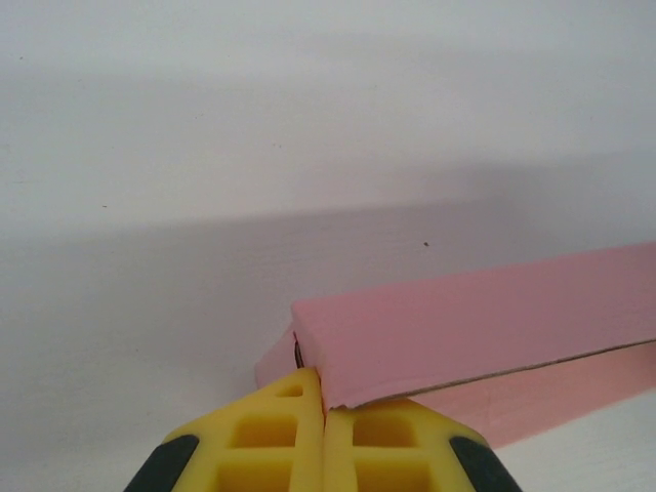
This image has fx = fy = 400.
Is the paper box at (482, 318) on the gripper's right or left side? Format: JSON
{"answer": "right"}
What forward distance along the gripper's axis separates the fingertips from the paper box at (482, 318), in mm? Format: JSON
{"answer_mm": 19}
